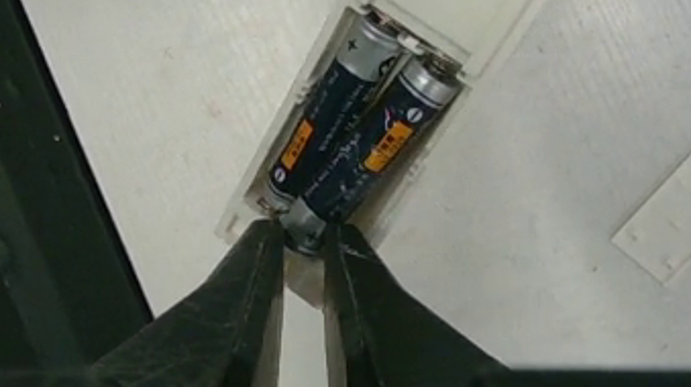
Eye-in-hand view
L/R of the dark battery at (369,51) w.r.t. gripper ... right
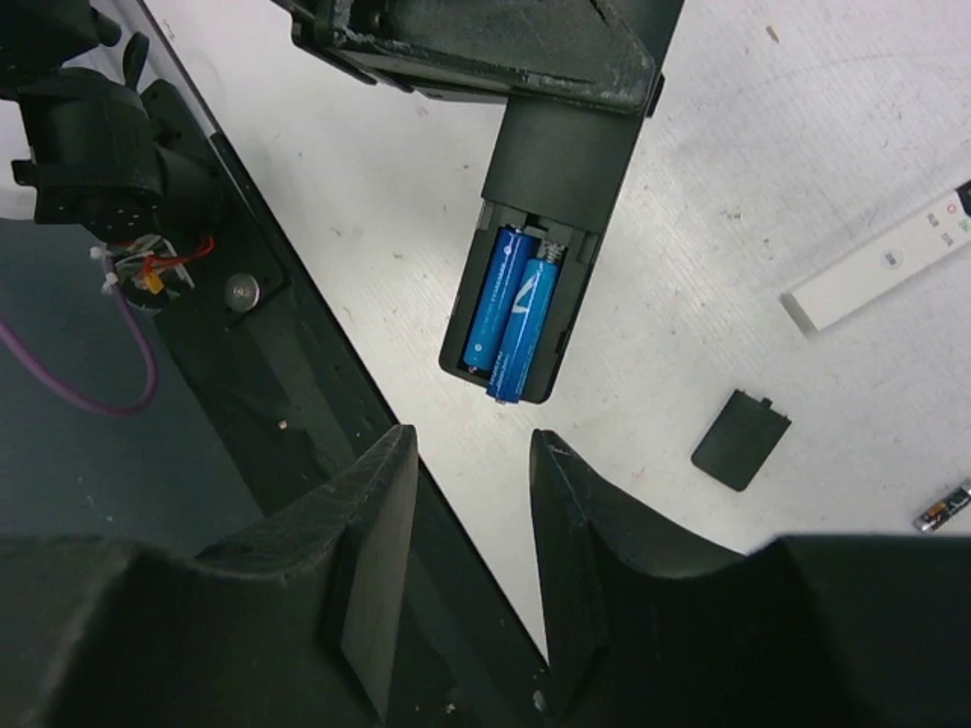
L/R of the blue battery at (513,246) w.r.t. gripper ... right
